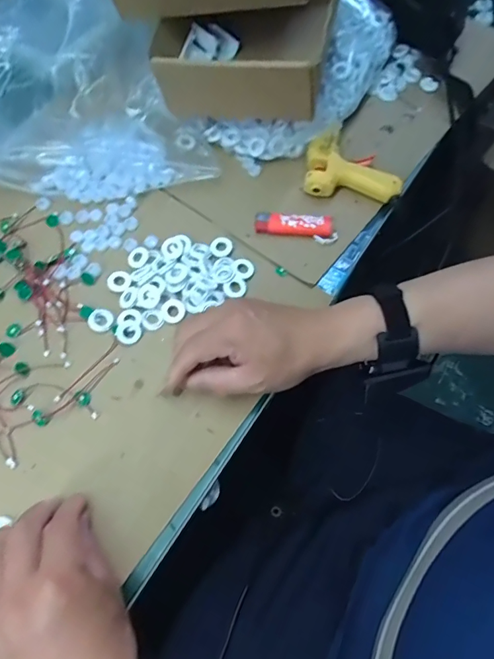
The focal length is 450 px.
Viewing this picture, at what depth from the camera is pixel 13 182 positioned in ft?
1.613

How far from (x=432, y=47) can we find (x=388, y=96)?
0.378 ft

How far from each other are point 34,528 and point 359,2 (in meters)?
0.671

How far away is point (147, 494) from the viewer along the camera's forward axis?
38.1 centimetres

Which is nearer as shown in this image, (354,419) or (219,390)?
(219,390)

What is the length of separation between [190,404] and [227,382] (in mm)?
54

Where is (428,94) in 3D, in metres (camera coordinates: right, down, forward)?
(0.232, -0.301, 0.571)

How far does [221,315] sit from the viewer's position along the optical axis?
0.364m

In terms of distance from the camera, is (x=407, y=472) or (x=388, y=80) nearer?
(x=407, y=472)

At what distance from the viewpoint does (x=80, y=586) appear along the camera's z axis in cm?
29.3

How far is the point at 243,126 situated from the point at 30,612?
49.7 cm

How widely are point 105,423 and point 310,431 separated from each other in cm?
25.0

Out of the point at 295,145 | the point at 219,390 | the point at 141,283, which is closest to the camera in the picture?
the point at 219,390

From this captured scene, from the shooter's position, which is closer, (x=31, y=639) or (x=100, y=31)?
(x=31, y=639)

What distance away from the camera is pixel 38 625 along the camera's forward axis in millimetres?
284

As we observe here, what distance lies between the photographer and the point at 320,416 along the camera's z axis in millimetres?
539

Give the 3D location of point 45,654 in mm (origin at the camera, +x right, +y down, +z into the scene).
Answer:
(-126, 203, 283)

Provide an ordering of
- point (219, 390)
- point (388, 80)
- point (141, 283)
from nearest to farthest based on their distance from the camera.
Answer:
1. point (219, 390)
2. point (141, 283)
3. point (388, 80)

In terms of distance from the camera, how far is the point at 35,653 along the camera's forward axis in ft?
0.928

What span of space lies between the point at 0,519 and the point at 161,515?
0.427 feet

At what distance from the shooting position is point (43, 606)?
28.5cm

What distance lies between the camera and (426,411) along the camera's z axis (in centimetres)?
54.5

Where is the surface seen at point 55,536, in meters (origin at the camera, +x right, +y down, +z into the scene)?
(-0.135, 0.146, 0.319)
